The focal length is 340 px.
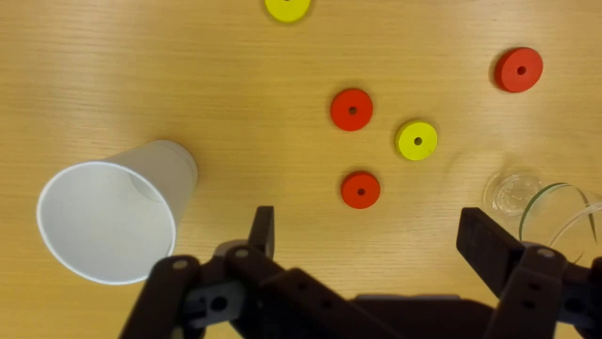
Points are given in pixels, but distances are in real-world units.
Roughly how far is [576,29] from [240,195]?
0.326m

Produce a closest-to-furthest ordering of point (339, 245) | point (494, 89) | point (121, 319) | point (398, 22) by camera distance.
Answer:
point (398, 22)
point (494, 89)
point (339, 245)
point (121, 319)

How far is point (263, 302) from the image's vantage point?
95mm

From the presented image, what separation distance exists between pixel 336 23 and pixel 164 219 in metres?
0.221

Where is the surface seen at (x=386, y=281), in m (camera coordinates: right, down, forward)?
(0.092, 0.119, 0.374)

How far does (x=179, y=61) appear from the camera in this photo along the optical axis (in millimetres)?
293

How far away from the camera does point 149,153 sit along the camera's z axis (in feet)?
0.852

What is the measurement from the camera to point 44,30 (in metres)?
0.283

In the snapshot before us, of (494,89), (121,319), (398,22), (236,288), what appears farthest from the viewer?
(121,319)

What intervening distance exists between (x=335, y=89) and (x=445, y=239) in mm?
193

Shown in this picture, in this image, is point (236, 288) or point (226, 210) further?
point (226, 210)

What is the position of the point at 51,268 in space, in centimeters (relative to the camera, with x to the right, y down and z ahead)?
(-26.2, 10.1, 36.2)

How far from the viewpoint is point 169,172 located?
25.2 cm

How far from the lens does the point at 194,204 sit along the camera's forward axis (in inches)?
13.36

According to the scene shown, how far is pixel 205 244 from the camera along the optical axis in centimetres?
35.5

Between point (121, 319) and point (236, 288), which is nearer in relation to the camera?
point (236, 288)

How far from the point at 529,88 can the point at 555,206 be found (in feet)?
0.392

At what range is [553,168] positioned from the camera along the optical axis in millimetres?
332

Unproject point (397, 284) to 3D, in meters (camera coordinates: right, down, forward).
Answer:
(0.104, 0.123, 0.376)

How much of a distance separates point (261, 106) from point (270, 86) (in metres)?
0.019

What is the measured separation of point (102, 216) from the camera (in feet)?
0.858

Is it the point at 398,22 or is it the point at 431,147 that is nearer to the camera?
the point at 398,22

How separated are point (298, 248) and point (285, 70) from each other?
0.583ft
